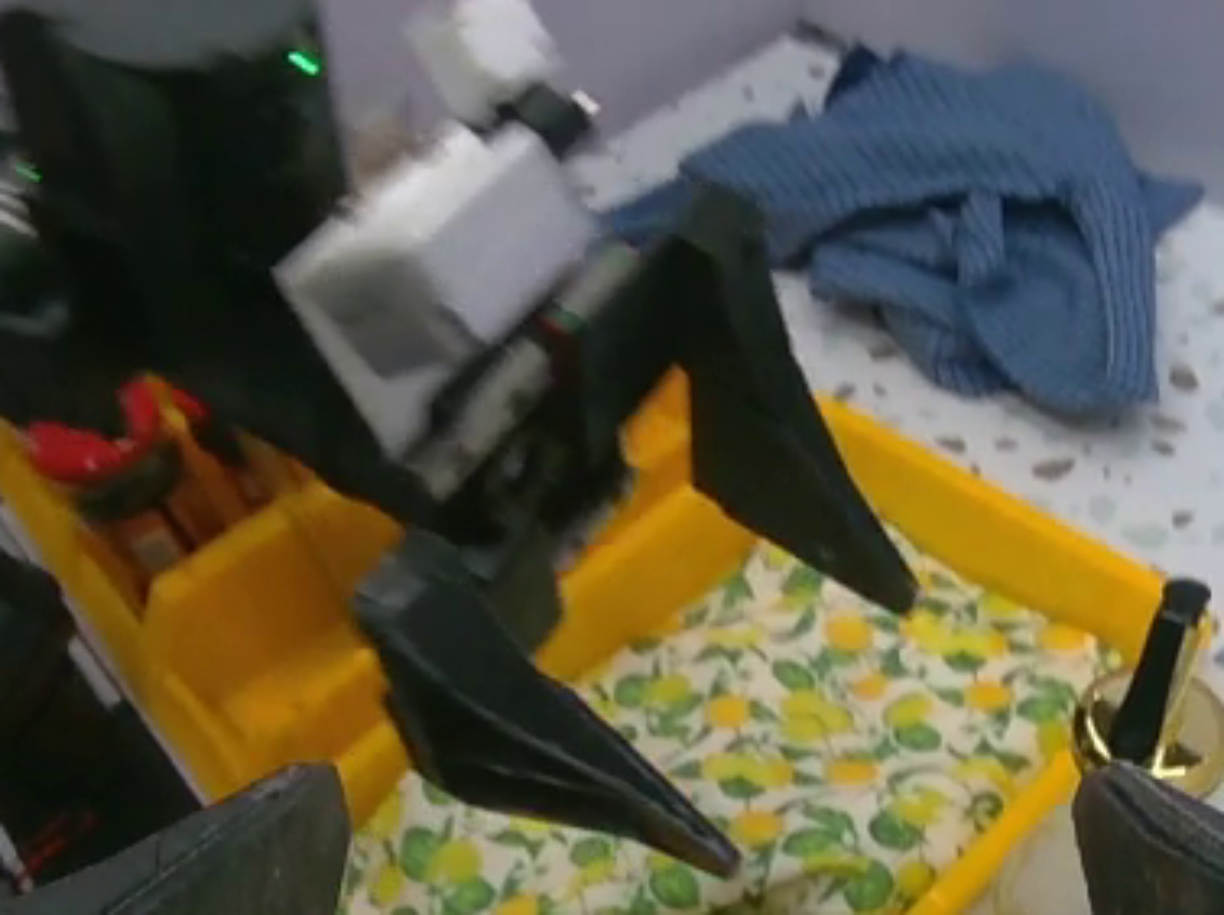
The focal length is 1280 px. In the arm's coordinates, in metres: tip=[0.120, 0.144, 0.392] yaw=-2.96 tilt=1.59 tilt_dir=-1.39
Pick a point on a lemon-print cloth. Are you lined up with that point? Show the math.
Lemon-print cloth: pixel (855, 741)
Going straight down, the gripper lands: below the image
Error right in the image ≈ 0.006 m
Error up in the image ≈ 0.242 m
Image right, in the arm's axes = (cos(yaw), sin(yaw)) = (cos(-2.96), sin(-2.96)) = (-0.984, -0.181)
Image up, in the arm's axes = (-sin(yaw), cos(yaw)) = (0.181, -0.984)
Move = error right × image right + error up × image up = 0.006 × (-0.984, -0.181) + 0.242 × (0.181, -0.984) = (0.038, -0.239) m
Target = tip + move = (0.120, 0.144) + (0.038, -0.239) = (0.158, -0.095) m
Distance to move = √(0.038² + (-0.239)²) = 0.242 m
Lined up (within 0.02 m)? 0.242 ≥ 0.02, so no
